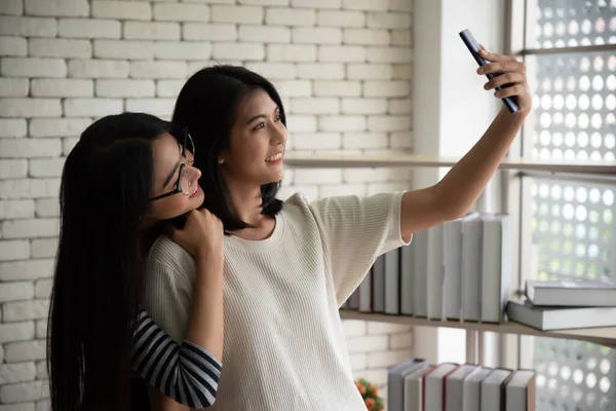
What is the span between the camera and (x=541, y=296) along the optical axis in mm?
2254

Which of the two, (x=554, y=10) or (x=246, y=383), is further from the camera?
(x=554, y=10)

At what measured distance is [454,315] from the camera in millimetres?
2381

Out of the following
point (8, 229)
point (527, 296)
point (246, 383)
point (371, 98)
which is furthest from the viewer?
point (371, 98)

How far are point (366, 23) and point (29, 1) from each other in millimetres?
1228

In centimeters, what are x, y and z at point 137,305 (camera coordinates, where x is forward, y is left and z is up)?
(144, 27, -16)

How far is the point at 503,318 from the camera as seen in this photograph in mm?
2342

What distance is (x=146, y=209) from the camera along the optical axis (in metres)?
1.44

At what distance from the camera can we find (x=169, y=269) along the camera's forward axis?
149 centimetres

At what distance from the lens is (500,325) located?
7.62 ft

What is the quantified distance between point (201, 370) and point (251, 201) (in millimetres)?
364

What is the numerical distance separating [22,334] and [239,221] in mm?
1652

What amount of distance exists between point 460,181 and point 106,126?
63cm

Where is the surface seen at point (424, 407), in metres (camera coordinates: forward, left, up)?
(2.49, -0.32, -0.55)

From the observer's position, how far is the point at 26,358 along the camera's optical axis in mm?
3010

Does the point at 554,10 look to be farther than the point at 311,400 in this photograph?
Yes

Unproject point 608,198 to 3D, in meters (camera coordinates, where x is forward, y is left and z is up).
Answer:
(3.08, -1.02, 0.02)

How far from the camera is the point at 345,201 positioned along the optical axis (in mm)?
1734

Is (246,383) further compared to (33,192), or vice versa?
(33,192)

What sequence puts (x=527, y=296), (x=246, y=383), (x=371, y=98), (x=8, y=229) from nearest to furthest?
(x=246, y=383)
(x=527, y=296)
(x=8, y=229)
(x=371, y=98)

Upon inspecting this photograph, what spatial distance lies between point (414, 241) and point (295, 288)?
35.7 inches

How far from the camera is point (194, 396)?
140 cm

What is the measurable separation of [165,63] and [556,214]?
1.48m
